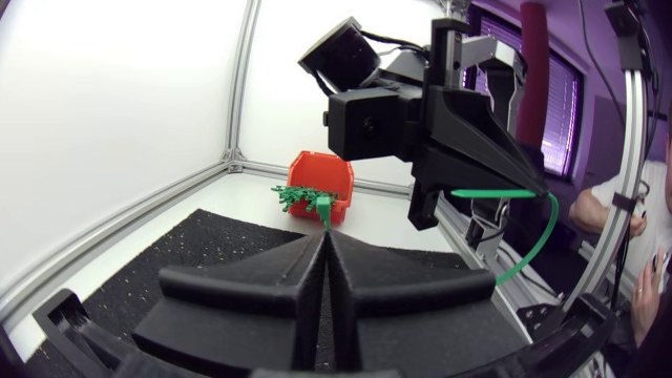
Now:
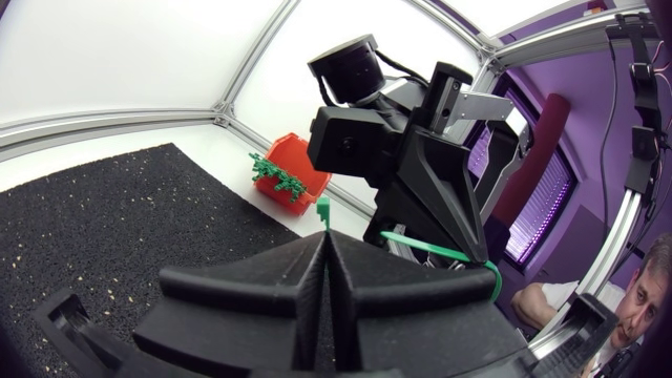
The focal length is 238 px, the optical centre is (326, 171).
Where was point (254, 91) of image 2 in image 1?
[252, 128]
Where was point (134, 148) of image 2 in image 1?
[167, 228]
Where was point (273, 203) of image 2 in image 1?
[311, 222]
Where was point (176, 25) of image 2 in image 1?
[154, 105]
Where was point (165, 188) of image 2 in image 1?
[209, 252]
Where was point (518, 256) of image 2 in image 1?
[560, 169]
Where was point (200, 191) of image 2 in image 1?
[241, 241]
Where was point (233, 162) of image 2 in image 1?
[262, 200]
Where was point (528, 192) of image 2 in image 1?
[543, 105]
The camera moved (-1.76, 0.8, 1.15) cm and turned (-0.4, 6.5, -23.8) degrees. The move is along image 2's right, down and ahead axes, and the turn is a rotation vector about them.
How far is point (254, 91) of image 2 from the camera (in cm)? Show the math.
In image 1: (252, 128)
Lens distortion: small
Corrected for the turn = (252, 128) rotated by (0.4, -6.5, 23.8) degrees = (247, 92)
Shift in x = 247 − 254 = -7 px, too small to triangulate
Estimated depth ≈ 78.1 cm
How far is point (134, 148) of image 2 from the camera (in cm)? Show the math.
In image 1: (167, 228)
Lens distortion: too large to triangulate
Estimated depth ≈ 34.6 cm
